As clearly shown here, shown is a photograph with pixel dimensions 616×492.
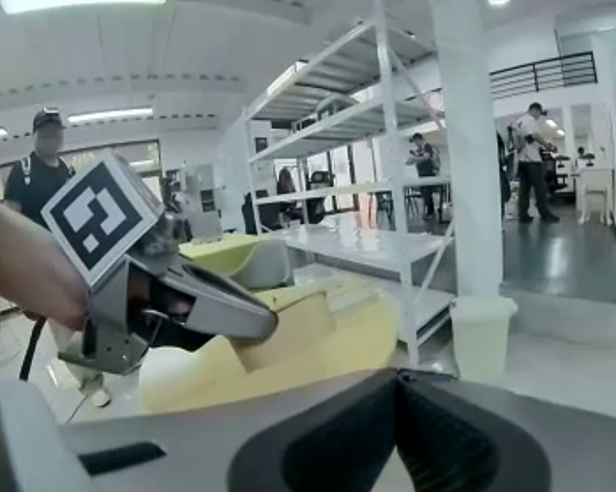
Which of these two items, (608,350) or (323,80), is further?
(323,80)

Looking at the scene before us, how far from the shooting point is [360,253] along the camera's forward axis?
1.629 m

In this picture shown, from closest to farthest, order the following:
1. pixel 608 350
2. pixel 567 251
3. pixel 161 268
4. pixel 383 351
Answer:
pixel 161 268 < pixel 383 351 < pixel 608 350 < pixel 567 251

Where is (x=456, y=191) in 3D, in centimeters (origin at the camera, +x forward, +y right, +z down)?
(135.6, 84.5, -32.3)

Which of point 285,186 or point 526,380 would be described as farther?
point 285,186

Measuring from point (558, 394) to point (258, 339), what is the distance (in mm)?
1416

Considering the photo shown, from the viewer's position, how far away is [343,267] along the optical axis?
112.67 inches

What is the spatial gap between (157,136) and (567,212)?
750.1cm

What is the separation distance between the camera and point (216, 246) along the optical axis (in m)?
1.820

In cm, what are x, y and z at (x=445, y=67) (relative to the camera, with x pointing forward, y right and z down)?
(120.0, 72.7, -104.4)

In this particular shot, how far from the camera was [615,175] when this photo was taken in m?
1.597

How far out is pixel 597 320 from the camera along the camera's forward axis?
86.5 cm

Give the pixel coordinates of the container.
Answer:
(292, 330)

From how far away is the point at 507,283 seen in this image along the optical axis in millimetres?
1391

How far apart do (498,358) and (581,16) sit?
7969 mm

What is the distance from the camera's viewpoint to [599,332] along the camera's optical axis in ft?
2.821

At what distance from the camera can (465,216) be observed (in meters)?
1.337

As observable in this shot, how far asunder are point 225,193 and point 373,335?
17.747ft
